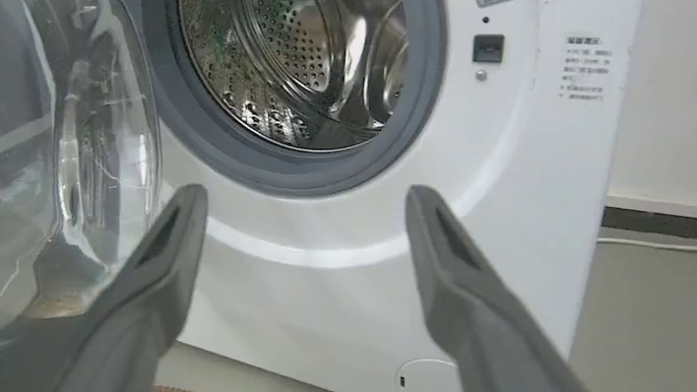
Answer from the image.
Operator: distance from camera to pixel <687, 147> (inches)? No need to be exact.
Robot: Close to 35 inches.
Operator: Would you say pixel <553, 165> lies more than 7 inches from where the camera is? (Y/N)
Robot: Y.
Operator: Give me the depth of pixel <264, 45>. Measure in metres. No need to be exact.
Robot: I'd say 0.85 metres.
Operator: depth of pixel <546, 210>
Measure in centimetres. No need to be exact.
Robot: It's about 43 centimetres away.
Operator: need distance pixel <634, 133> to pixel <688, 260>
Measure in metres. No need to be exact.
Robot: Best guess: 0.23 metres.
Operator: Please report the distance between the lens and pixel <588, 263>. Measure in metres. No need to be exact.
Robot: Estimated at 0.44 metres.
